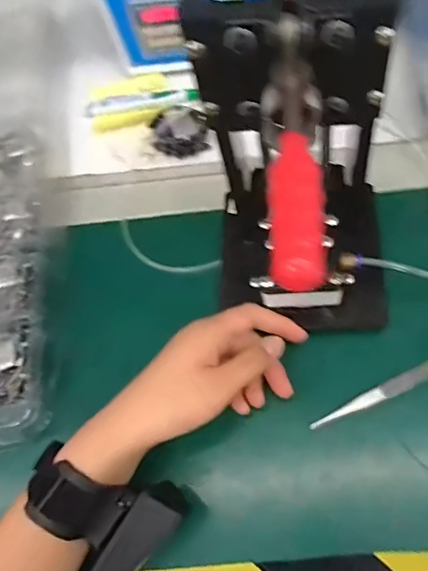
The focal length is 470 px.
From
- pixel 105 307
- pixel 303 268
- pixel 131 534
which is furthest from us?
pixel 105 307

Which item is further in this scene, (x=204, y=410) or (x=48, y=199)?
(x=48, y=199)

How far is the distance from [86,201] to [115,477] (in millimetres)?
247

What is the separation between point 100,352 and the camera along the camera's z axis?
40.0 cm

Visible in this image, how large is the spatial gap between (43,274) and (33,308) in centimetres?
3.2

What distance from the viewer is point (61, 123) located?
497mm

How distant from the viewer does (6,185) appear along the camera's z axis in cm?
44.6

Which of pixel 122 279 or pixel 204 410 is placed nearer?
pixel 204 410

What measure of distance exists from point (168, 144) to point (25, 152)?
13.3 centimetres

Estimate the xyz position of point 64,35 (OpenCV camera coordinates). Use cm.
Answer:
(-15.6, -27.1, 54.6)

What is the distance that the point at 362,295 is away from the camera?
348 mm

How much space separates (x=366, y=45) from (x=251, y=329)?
7.58 inches

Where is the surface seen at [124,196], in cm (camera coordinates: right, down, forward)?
(-7.8, -8.1, 44.9)

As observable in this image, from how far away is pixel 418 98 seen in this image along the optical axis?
0.40 metres

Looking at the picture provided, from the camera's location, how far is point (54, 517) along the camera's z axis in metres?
0.29

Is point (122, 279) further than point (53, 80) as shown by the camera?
No

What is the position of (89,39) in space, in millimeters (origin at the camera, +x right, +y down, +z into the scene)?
(-140, -285, 580)

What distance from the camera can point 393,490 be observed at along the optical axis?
0.57 meters

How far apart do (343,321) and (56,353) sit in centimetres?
22.6

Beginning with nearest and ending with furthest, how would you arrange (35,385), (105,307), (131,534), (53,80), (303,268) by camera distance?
(303,268) → (131,534) → (35,385) → (105,307) → (53,80)

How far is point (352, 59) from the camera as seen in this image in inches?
8.32

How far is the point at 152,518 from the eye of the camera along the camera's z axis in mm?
297

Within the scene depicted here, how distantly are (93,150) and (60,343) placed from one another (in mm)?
199
